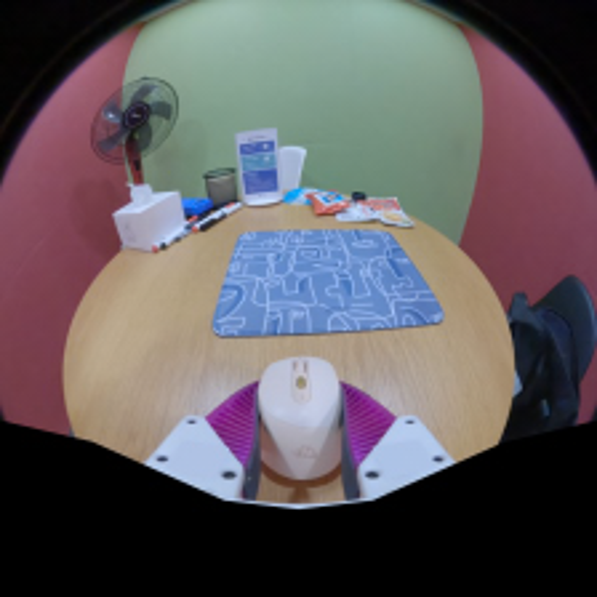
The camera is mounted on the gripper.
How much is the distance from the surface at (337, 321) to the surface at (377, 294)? Approx. 7.7 centimetres.
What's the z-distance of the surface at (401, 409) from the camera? Approx. 18.9 centimetres.
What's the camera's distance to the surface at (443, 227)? Approx. 141.1 centimetres.
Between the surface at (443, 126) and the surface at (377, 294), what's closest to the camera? The surface at (377, 294).
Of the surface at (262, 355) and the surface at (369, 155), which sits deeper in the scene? The surface at (369, 155).
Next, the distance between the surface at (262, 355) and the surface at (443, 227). Approx. 170.4 centimetres.
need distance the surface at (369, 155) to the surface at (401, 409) Approx. 135.7 centimetres.
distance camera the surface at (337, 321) Approx. 27.2 centimetres.
